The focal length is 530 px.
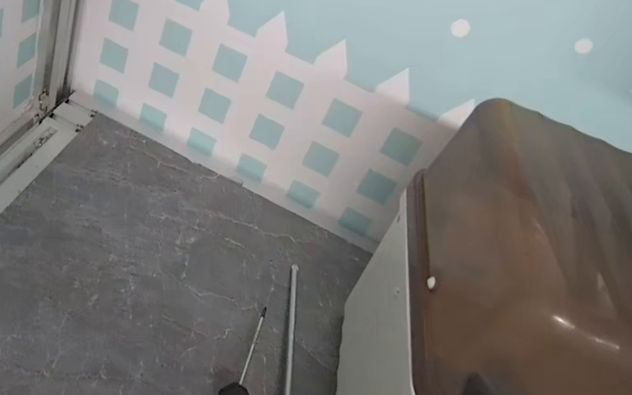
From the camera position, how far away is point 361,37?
1.574ft

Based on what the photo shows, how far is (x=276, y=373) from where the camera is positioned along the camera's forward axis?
42.2 cm

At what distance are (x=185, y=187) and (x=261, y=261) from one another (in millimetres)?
98

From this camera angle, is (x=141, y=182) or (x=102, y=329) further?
(x=141, y=182)

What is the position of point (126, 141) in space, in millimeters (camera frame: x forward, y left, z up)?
(508, 191, 52)

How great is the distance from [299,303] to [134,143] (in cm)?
21.3

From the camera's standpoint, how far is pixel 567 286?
0.833 feet

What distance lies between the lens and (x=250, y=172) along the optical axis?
578 millimetres

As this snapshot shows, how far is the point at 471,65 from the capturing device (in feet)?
1.583

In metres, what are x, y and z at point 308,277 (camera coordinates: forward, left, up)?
(0.497, 0.011, -0.064)

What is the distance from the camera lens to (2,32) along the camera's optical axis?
0.429m

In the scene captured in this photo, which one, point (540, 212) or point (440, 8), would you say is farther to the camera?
point (440, 8)

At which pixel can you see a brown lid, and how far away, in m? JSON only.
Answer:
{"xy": [522, 284], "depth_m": 0.254}

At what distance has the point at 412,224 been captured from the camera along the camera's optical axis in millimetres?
371

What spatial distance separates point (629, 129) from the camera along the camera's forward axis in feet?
1.636

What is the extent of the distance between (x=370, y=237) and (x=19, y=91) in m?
0.401

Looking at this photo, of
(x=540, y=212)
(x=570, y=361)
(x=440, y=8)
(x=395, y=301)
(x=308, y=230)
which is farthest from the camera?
(x=308, y=230)

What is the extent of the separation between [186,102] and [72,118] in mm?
122
